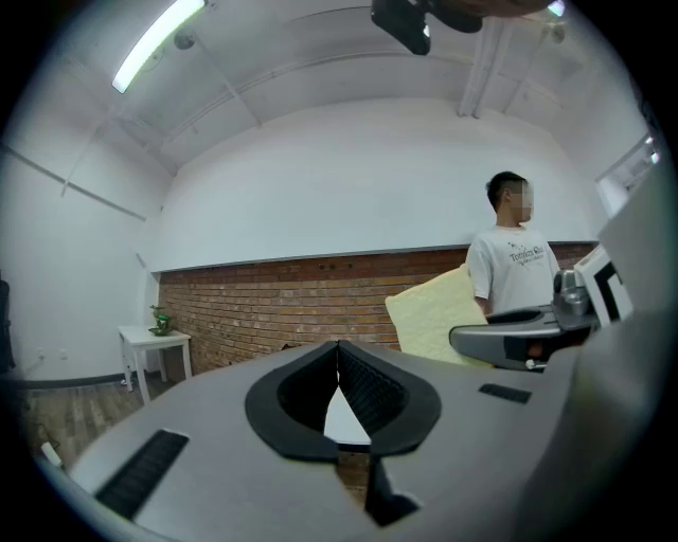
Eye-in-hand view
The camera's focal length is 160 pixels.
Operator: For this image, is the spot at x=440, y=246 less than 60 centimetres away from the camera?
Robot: no
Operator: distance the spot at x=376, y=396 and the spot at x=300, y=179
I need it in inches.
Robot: In the real scene, the spot at x=376, y=396 and the spot at x=300, y=179 are separated by 50 inches, point to point.
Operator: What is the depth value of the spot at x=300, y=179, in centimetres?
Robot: The camera sees the spot at x=300, y=179 at a depth of 106 centimetres.
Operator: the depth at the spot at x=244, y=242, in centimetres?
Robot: The camera sees the spot at x=244, y=242 at a depth of 106 centimetres.
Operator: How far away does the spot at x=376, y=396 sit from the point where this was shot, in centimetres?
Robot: Along the camera's viewing axis, the spot at x=376, y=396 is 7 centimetres out.
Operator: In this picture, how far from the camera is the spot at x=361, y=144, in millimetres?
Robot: The camera is separated from the spot at x=361, y=144 by 1027 millimetres.
